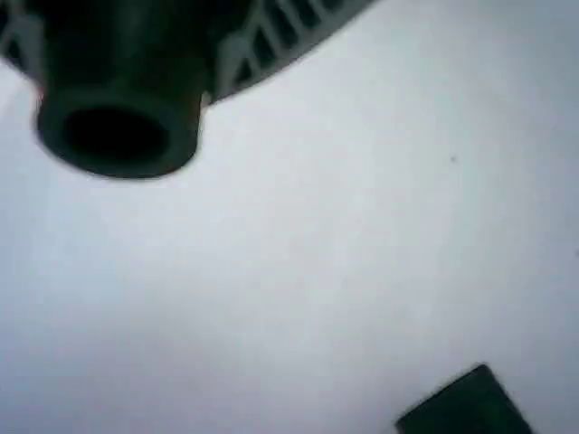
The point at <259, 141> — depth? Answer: 17.9 cm.
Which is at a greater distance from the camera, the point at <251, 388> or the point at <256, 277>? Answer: The point at <251, 388>.
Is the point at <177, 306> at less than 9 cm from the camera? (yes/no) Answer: No.
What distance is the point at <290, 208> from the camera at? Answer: 19.2 cm.
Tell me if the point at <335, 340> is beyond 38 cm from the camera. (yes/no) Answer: No.
